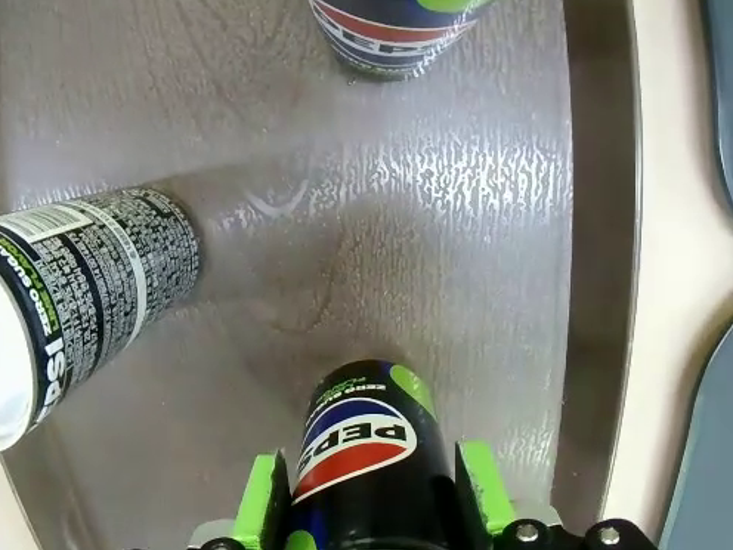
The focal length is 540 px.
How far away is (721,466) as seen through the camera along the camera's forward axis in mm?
232

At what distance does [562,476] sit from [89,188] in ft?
0.813

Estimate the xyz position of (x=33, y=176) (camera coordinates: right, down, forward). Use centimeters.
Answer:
(-14.4, -4.5, 20.0)

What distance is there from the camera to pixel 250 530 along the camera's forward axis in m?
0.119

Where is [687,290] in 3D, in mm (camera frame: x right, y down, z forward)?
(144, 5, 211)

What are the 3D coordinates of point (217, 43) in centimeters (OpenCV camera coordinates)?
(-5.6, -8.9, 18.8)

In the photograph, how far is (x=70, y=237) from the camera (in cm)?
12.1

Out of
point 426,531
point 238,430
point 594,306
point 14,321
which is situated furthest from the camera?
point 238,430

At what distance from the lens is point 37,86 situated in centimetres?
19.0

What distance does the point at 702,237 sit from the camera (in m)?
0.205

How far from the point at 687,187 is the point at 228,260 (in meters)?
0.195

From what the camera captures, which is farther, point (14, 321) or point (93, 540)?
point (93, 540)

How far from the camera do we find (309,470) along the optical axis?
6.04 inches

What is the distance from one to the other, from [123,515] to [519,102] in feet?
0.891

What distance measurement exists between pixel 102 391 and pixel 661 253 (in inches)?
10.14

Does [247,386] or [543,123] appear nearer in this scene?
[543,123]

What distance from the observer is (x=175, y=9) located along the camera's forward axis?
184 millimetres

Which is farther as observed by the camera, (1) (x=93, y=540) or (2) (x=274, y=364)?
(1) (x=93, y=540)

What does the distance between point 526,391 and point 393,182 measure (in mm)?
105

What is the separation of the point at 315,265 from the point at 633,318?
0.125m

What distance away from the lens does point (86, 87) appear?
0.627 ft

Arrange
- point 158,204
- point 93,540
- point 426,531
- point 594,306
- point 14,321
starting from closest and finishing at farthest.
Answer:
1. point 14,321
2. point 426,531
3. point 158,204
4. point 594,306
5. point 93,540

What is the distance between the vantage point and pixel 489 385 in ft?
0.722
